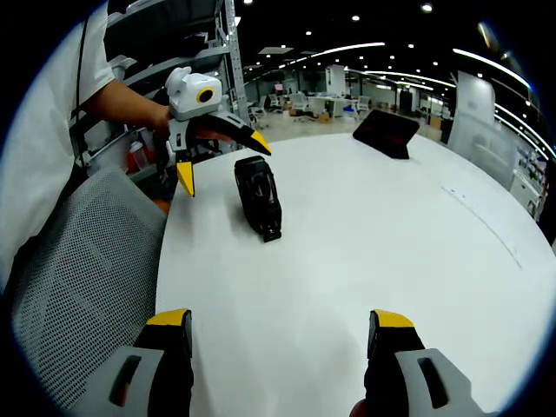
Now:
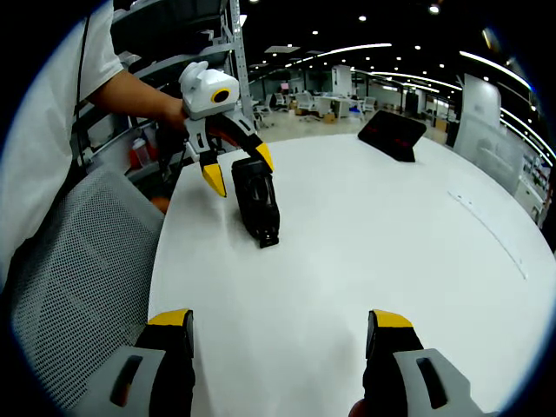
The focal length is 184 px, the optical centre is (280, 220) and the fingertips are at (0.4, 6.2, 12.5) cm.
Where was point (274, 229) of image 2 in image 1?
[276, 224]
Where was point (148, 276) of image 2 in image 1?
[154, 277]
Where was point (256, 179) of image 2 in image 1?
[259, 176]
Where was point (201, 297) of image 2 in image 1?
[201, 297]
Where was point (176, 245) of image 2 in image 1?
[180, 244]
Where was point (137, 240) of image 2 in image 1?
[141, 239]
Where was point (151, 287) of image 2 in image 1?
[157, 288]
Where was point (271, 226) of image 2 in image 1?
[273, 221]
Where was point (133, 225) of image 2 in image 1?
[136, 224]
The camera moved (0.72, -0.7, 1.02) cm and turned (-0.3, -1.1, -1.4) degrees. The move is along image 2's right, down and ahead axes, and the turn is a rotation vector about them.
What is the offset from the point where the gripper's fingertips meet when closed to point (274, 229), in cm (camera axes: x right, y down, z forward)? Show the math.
Match in image 1: (276, 224)
Lens distortion: small
With the camera's turn undone = (276, 224) rotated by (0.3, 1.1, 1.4) degrees = (279, 223)
Shift in y = 223 - 229 = -6 px, too small to triangulate
Depth ~ 22.0 cm
Right of the camera = (x - centre x) * depth / focal length = (274 - 280) * 22.0 / 184 = -0.7 cm
Down from the camera = (y - centre y) * depth / focal length = (229 - 220) * 22.0 / 184 = 1.1 cm
From the fingertips = (right, down, depth) - fingertips = (-0.7, 1.1, 22.0) - (0.4, 6.2, 12.5) = (-1.1, -5.1, 9.5) cm
Between the fingers? no
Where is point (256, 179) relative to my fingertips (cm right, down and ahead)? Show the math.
Match in image 1: (259, 176)
Lens distortion: small
With the camera's turn undone = (259, 176) rotated by (0.3, 1.1, 1.4) degrees = (264, 175)
Shift in x = 264 - 256 = 8 px, too small to triangulate
Depth ~ 20.4 cm
Right of the camera ~ -2.7 cm
Down from the camera ~ -4.7 cm
From the fingertips = (right, down, depth) - fingertips = (-2.7, -4.7, 20.4) - (0.4, 6.2, 12.5) = (-3.1, -10.9, 7.9) cm
Between the fingers? no
